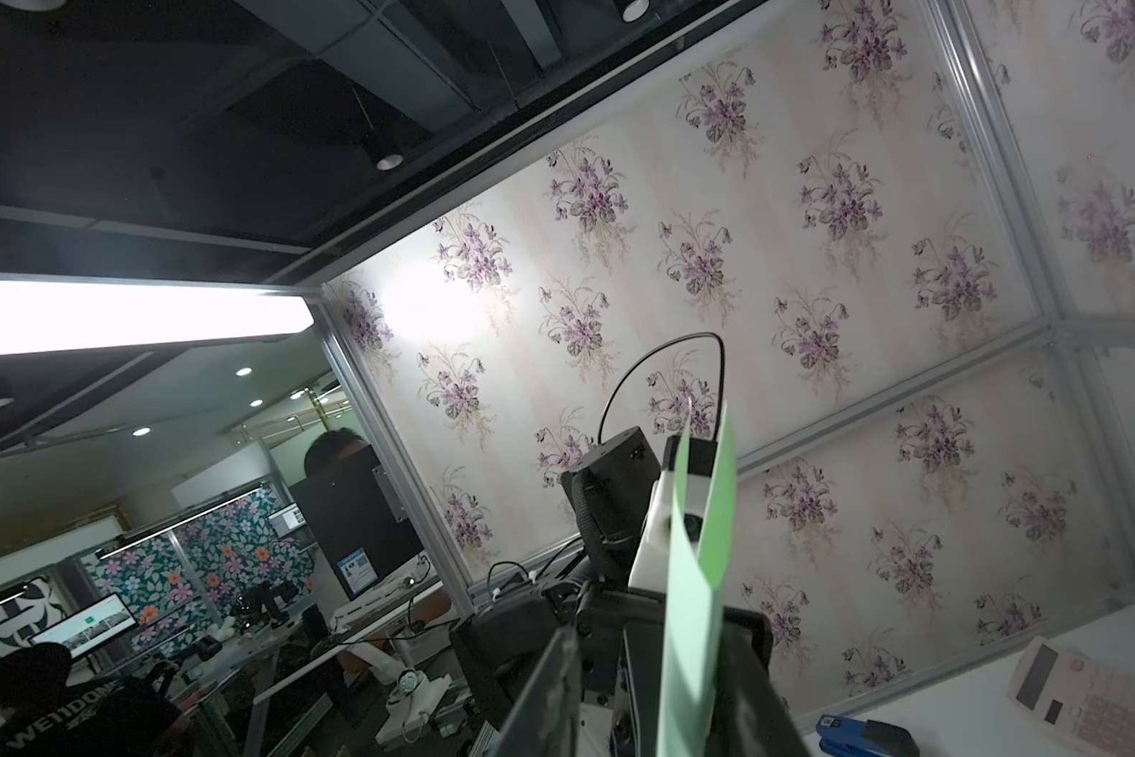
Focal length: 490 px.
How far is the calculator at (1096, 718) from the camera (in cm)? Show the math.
Physical size ~ 10.9 cm
Edges: (1082, 752), (1117, 671)
Apparent size = sqrt((1117 - 1082)**2 + (752 - 671)**2) = 88 px
Distance = focal length * physical size / apparent size = 490 * 10.9 / 88 = 60.7 cm
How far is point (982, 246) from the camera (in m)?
0.734
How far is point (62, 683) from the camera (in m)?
1.929
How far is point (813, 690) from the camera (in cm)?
84.3
